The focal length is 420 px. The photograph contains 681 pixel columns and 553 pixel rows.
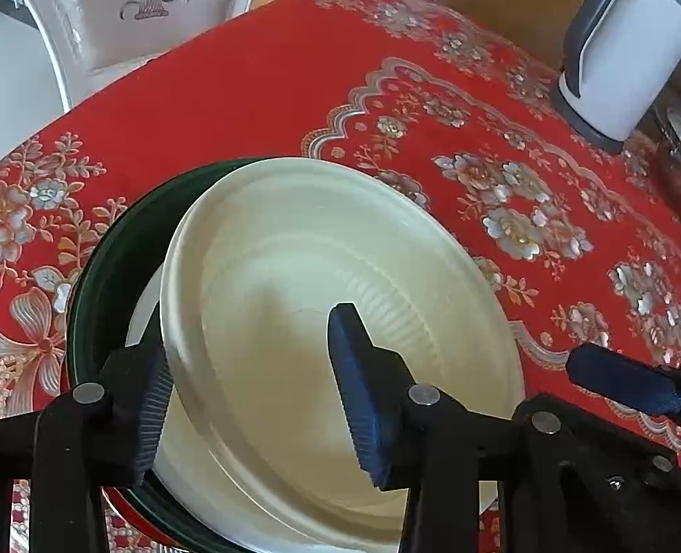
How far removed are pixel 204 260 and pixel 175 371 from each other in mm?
37

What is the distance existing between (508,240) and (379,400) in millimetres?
277

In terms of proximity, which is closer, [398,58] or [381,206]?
[381,206]

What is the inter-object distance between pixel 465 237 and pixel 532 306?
75mm

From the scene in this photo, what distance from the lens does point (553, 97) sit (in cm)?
50.6

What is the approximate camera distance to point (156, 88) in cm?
30.9

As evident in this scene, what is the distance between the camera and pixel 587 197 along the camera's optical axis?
40.5cm

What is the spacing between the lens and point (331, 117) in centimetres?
34.5

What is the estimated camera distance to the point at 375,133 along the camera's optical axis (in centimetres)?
34.9

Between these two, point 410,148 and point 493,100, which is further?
point 493,100

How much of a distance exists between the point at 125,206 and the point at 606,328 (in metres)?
0.385

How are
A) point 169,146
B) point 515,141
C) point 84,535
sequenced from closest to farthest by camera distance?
1. point 84,535
2. point 169,146
3. point 515,141

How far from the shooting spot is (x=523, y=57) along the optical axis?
0.575m

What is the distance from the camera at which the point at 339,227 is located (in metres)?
0.168

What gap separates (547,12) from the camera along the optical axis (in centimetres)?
81.0

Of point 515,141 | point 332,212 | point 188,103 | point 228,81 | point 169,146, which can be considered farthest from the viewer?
point 515,141

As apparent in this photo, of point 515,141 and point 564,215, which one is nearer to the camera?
point 564,215

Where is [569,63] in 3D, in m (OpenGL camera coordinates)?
(0.295, 0.239, -0.419)

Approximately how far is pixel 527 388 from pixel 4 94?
182.8 cm

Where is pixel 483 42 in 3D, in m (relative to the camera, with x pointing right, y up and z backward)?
(0.235, 0.340, -0.553)

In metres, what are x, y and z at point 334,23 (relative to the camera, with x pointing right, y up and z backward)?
(0.004, 0.303, -0.451)

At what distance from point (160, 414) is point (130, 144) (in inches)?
9.71

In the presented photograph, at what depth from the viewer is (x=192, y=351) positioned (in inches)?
3.76
